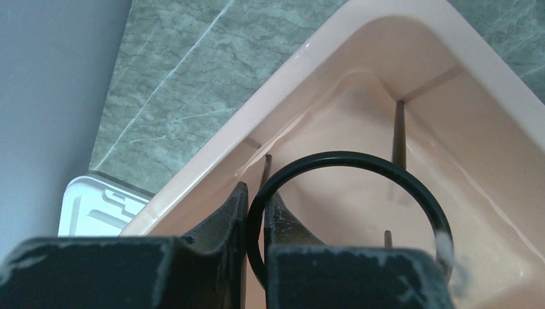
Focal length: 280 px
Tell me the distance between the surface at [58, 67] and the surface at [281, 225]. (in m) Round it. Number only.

0.30

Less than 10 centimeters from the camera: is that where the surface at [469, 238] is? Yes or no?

No.

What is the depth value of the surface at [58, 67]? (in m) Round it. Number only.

0.27

